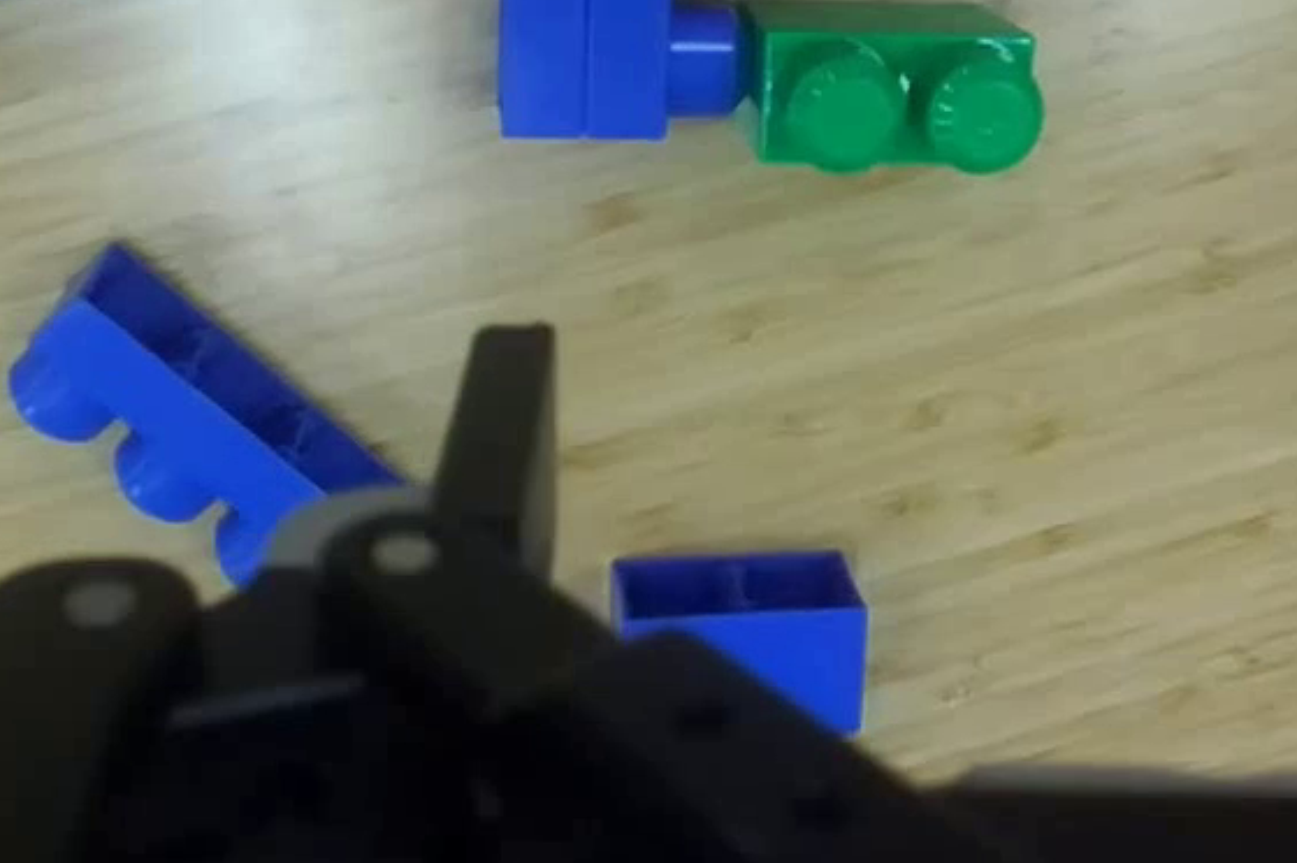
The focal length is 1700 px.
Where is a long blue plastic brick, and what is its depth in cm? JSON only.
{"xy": [128, 363], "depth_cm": 38.9}
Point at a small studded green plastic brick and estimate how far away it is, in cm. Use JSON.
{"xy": [880, 84], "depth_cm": 37.2}
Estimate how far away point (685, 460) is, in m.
0.451
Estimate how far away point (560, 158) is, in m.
0.423
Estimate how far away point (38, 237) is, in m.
0.410
